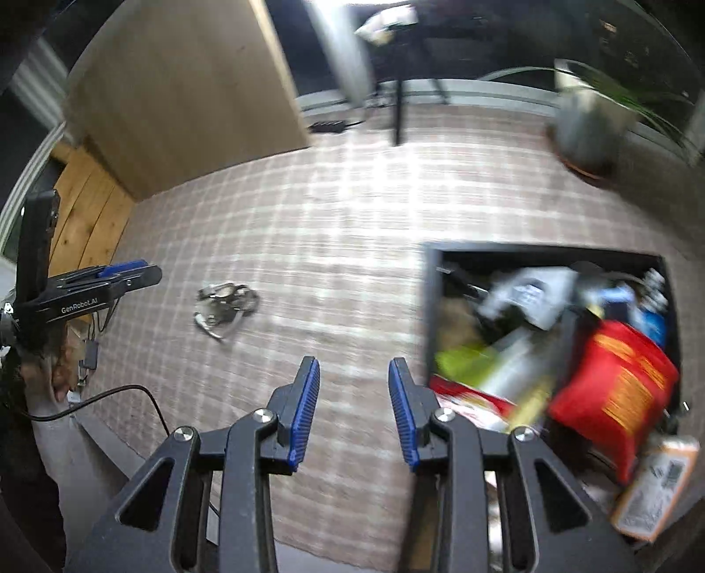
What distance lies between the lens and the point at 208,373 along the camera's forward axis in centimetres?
31.1

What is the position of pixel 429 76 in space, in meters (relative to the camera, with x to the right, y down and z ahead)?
(0.147, -0.420, 0.378)

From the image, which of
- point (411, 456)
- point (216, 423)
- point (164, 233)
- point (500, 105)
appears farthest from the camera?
point (164, 233)

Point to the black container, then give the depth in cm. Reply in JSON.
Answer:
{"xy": [432, 300], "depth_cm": 22.7}

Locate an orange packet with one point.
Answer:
[657, 485]

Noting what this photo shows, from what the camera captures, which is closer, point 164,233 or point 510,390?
point 510,390

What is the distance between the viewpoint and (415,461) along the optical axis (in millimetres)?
65

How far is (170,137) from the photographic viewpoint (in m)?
0.398

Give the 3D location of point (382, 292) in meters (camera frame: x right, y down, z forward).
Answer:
(0.032, -0.004, 0.292)

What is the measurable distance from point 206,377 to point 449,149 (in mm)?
469

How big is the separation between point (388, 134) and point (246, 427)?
44.1cm

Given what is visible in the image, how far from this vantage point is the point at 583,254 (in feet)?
0.671

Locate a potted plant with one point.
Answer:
(586, 128)

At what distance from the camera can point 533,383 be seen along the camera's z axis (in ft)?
0.555

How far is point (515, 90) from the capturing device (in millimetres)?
346

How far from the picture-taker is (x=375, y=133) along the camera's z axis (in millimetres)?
389

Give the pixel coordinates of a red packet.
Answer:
(617, 392)

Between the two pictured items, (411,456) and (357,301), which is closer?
(411,456)

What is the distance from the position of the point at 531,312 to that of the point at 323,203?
289 mm

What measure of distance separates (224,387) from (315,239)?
221mm

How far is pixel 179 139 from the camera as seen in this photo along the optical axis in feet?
1.328
